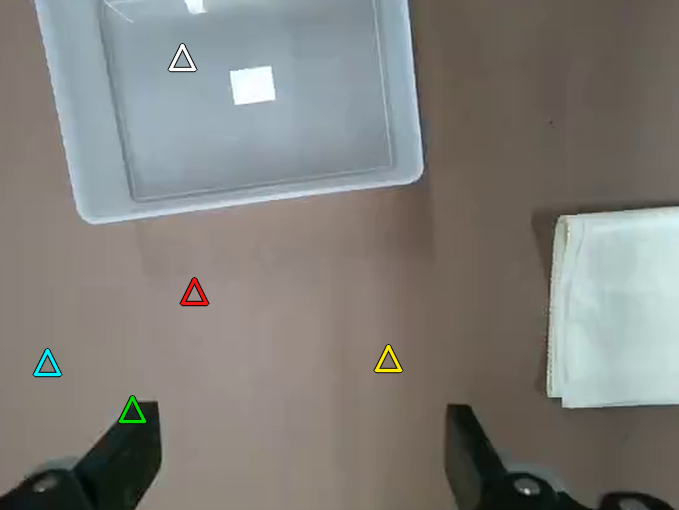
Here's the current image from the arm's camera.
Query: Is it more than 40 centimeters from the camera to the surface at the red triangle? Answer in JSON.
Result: {"value": true}
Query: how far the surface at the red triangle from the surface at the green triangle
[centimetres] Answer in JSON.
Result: {"value_cm": 44.0}
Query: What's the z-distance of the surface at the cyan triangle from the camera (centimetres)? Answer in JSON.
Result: {"value_cm": 56.8}
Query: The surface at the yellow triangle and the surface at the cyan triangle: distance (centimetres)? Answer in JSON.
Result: {"value_cm": 40.1}
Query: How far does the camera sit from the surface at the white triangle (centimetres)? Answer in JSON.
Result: {"value_cm": 52.5}
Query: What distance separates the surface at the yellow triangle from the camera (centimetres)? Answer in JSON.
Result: {"value_cm": 57.6}
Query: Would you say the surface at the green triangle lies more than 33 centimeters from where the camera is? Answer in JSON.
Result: {"value": false}
